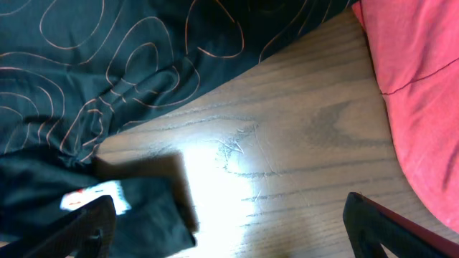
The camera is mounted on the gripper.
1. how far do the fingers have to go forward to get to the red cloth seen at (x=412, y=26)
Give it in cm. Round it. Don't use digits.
eleven centimetres
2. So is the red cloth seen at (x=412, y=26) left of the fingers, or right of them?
right
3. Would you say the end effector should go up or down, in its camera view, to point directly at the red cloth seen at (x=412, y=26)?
up
